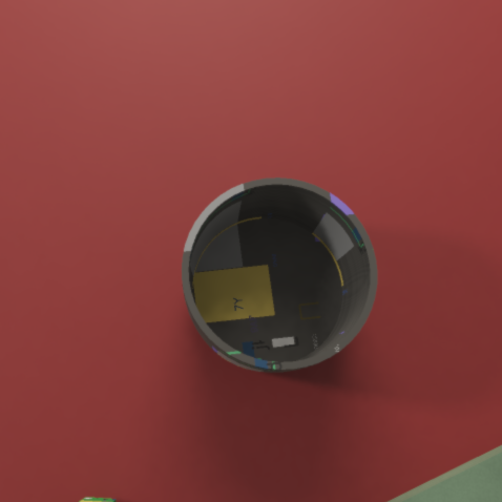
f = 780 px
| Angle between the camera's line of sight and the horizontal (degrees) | 76 |
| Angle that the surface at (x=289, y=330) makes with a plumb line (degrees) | 90 |
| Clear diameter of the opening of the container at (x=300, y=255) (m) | 0.056 |
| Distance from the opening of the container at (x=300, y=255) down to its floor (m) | 0.033 |
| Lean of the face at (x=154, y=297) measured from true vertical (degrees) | 90 |
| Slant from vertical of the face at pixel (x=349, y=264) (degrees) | 4 |
